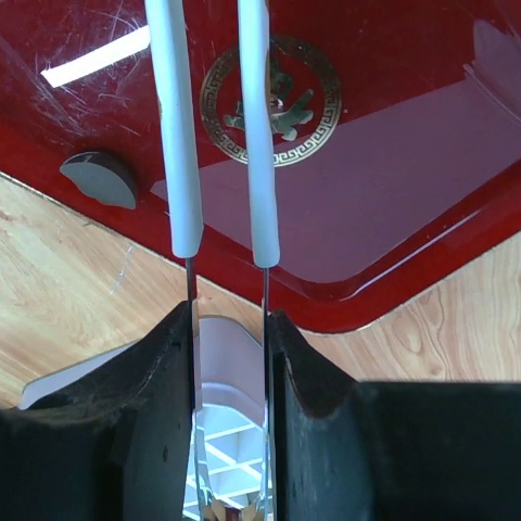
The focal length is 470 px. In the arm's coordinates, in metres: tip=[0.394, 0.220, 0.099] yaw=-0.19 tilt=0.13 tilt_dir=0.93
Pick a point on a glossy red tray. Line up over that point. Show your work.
Glossy red tray: at (452, 124)
Where the gripper would land: (228, 176)
Gap right in the picture ≈ 0.092 m
Gap up in the picture ≈ 0.023 m
Picture right, in the arm's axes = (cos(yaw), sin(yaw)) = (cos(-0.19), sin(-0.19)) = (0.982, -0.189)
Picture up, in the arm's axes = (-sin(yaw), cos(yaw)) = (0.189, 0.982)
Move = gap right · picture right + gap up · picture up = 0.092 · (0.982, -0.189) + 0.023 · (0.189, 0.982) = (0.095, 0.005) m
Goal = tip + move = (0.394, 0.220) + (0.095, 0.005) = (0.489, 0.225) m
Length of the move = √(0.095² + 0.005²) = 0.095 m
Lined up to begin with (within 0.02 m)? 0.095 ≥ 0.02, so no
